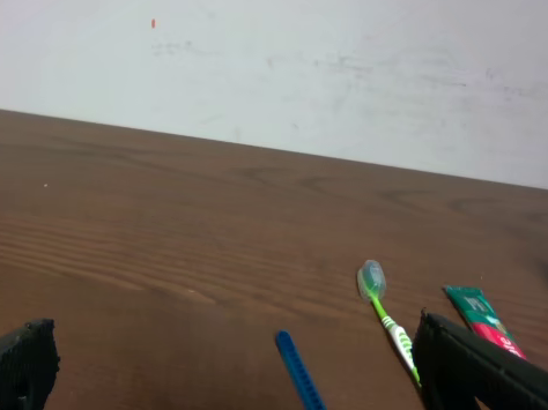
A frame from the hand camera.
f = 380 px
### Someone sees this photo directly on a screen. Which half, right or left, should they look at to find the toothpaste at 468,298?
right

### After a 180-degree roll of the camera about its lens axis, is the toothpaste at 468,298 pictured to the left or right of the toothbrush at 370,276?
left

